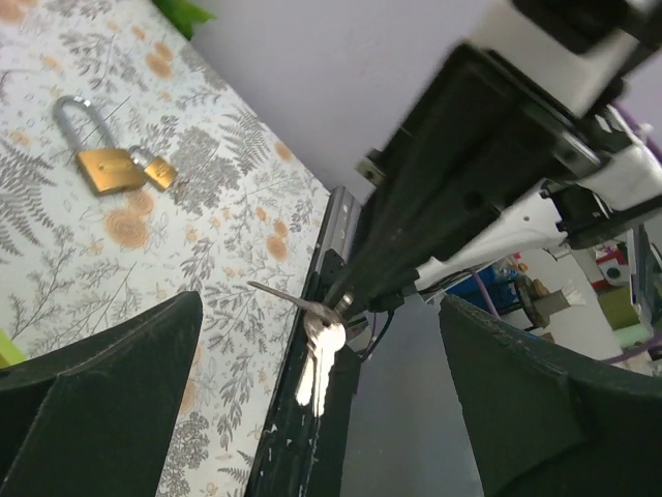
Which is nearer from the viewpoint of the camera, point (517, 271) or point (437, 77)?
point (437, 77)

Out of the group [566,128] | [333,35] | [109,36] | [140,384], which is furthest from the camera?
[333,35]

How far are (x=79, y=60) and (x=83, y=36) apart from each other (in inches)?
1.69

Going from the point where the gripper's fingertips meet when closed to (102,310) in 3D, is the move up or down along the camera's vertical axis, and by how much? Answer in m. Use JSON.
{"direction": "down", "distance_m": 0.034}

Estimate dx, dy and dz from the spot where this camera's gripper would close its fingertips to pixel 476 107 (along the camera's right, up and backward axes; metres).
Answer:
(0.064, 0.077, -0.016)

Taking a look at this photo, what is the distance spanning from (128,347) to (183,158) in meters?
0.470

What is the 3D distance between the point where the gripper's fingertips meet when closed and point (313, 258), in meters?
0.501

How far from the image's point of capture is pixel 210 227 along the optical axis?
0.507m

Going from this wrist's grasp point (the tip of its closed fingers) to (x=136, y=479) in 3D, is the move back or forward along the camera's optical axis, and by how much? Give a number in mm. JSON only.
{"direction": "back", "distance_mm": 51}

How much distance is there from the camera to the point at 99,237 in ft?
1.274

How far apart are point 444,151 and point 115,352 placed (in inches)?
5.73

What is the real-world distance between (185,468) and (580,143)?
1.242 ft

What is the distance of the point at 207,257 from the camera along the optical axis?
480 mm

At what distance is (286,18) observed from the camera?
0.631m

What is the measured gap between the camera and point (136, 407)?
0.098 metres

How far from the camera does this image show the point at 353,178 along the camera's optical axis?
79.7 centimetres

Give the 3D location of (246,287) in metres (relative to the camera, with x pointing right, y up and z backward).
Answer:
(-0.095, -0.044, -0.508)

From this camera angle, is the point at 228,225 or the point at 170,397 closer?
the point at 170,397

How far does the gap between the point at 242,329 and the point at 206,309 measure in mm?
52

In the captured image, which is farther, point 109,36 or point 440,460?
point 440,460

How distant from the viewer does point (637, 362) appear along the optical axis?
84.11 inches

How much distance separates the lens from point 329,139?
751 mm

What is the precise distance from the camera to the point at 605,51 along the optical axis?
15.2cm

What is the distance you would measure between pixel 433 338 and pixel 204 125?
24.04 inches

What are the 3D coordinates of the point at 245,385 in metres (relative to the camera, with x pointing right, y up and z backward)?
(-0.084, -0.145, -0.441)

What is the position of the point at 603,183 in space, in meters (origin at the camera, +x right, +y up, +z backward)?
(0.276, 0.067, -0.395)

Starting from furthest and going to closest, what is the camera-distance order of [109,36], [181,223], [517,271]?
[517,271], [109,36], [181,223]
